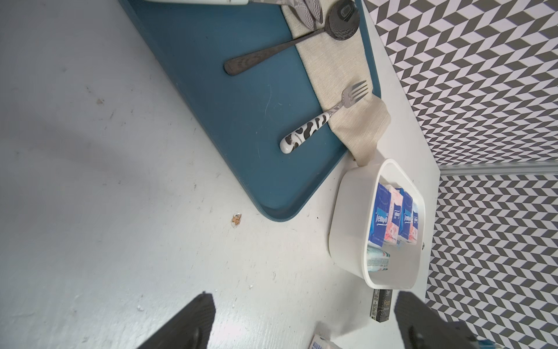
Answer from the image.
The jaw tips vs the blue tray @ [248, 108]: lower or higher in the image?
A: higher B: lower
B
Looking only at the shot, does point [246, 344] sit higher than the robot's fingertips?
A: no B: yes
A
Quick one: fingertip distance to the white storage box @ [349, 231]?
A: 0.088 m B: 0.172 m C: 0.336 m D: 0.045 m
B
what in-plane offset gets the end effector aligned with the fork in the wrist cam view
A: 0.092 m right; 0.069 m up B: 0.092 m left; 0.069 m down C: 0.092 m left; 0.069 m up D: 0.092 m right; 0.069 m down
A
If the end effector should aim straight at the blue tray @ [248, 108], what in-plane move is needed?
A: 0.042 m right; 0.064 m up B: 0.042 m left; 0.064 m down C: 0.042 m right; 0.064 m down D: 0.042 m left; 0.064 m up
D
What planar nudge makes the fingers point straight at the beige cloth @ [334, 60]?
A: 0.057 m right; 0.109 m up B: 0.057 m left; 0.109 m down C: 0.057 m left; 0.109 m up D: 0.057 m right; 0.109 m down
A
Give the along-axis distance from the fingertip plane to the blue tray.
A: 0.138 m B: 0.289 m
A
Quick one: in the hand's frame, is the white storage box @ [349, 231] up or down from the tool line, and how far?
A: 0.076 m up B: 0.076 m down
B
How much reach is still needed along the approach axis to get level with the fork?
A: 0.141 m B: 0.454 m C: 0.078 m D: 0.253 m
D
